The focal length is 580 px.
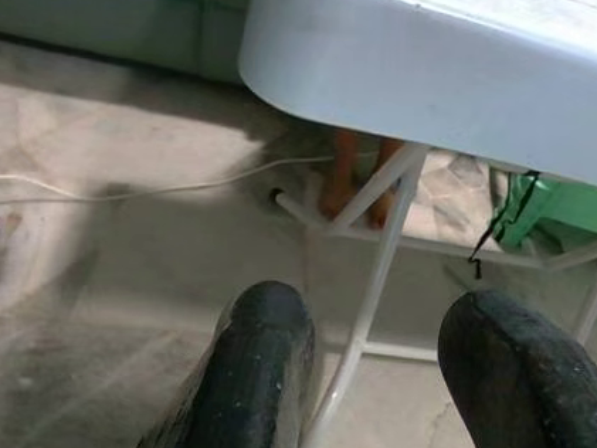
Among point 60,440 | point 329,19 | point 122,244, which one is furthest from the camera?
point 122,244

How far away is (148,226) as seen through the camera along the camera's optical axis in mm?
1022

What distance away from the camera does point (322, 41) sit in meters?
0.173

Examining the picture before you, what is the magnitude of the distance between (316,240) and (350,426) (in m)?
0.360

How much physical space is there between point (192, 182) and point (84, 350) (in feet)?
1.244

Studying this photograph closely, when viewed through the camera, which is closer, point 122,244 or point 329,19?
point 329,19

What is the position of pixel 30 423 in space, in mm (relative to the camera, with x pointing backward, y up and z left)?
(-797, -274, 366)

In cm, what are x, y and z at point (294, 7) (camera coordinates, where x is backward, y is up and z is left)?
(-17.1, 6.2, 0.1)

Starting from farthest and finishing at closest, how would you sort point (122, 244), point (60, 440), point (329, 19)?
point (122, 244)
point (60, 440)
point (329, 19)

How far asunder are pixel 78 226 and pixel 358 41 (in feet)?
2.975

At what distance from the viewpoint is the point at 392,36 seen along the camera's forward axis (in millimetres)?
172

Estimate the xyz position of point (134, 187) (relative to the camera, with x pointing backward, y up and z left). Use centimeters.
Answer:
(-106.9, 6.2, 29.4)

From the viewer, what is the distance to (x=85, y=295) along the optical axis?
0.916m

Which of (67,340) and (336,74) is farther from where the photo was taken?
(67,340)

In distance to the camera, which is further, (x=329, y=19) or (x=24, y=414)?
(x=24, y=414)

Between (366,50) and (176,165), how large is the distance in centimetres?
99.1

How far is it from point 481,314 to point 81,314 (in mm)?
895

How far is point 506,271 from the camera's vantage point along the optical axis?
3.830 feet

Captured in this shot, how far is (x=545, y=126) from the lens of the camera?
0.187 metres

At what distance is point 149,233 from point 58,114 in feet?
1.094

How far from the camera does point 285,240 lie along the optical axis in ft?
3.526

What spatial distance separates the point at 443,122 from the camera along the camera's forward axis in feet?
0.610

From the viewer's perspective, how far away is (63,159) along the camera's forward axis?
1.077m
